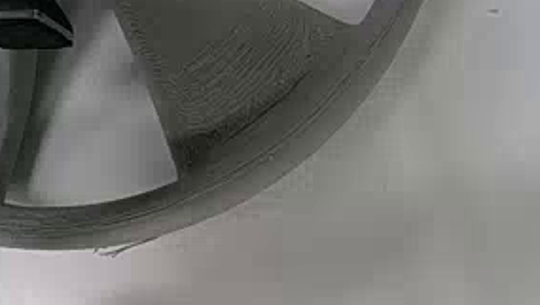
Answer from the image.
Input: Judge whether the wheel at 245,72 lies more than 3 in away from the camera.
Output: yes
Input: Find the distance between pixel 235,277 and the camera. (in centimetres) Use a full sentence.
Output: Pixel 235,277 appears at a camera distance of 17 cm.
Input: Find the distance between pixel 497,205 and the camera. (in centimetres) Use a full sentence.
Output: The range from the camera to pixel 497,205 is 17 cm.
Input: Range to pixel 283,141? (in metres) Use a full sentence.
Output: Pixel 283,141 appears at a camera distance of 0.13 m.
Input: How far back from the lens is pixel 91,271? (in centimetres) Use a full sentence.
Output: Measured from the camera, pixel 91,271 is 18 cm away.
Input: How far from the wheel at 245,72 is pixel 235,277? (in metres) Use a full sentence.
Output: The direct distance between pixel 235,277 and the wheel at 245,72 works out to 0.09 m.
